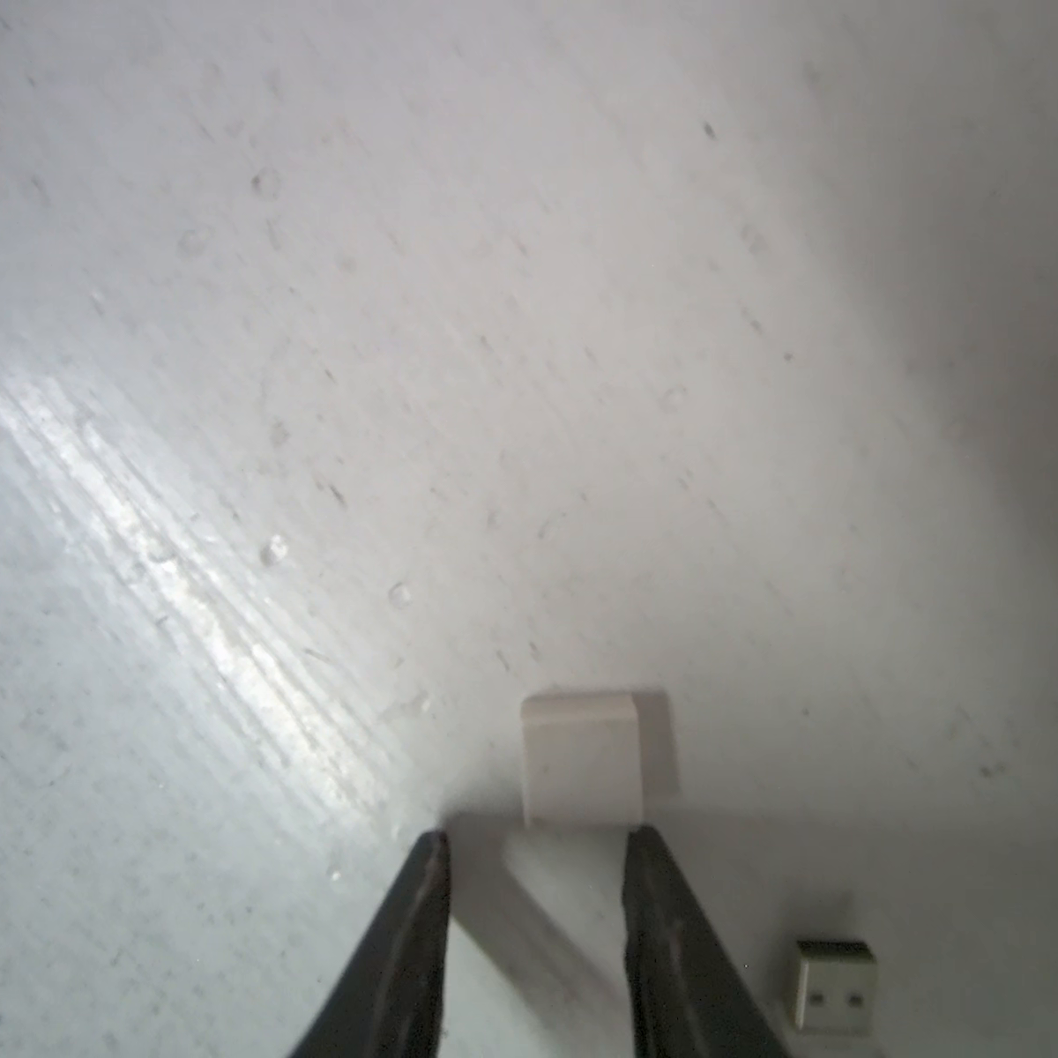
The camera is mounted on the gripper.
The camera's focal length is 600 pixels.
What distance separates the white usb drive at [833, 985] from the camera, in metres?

0.094 m

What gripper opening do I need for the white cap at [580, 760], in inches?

0.7 in

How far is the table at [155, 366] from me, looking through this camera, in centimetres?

8.5 cm

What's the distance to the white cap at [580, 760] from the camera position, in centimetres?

9.1 cm

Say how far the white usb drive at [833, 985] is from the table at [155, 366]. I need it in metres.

0.135 m

